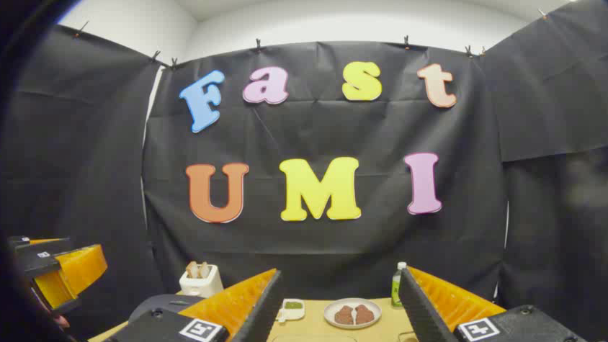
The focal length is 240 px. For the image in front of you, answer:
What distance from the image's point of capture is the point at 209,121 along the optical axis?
3.523ft

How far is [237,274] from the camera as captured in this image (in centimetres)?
95.8

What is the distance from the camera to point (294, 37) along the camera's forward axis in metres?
1.252

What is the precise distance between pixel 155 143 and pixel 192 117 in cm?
27.7

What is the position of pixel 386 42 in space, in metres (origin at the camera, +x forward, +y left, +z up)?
(1.109, -0.453, 0.880)

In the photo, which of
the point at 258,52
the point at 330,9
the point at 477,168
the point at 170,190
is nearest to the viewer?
the point at 477,168

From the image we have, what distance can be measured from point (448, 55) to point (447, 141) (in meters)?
0.698

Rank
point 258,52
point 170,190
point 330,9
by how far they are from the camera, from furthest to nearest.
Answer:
point 330,9 > point 258,52 > point 170,190

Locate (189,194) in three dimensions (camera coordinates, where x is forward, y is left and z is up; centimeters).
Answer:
(102.3, 56.2, -11.8)

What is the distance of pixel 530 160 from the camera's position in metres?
0.660

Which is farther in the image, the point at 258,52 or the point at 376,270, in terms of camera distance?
the point at 258,52

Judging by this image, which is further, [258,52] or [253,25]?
[253,25]

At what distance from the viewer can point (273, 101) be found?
1.088 metres

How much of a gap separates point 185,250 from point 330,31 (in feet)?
5.816

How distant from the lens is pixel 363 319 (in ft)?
1.973

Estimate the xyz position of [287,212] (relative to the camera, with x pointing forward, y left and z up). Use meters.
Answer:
(1.013, 0.078, -0.210)

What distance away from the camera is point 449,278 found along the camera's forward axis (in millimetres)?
825

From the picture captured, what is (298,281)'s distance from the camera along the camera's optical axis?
94.0 cm

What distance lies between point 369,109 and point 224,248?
102.1 cm

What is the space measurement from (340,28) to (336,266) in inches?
70.63

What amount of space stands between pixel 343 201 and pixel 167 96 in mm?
1195

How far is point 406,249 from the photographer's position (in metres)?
0.907

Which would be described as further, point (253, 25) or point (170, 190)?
point (253, 25)
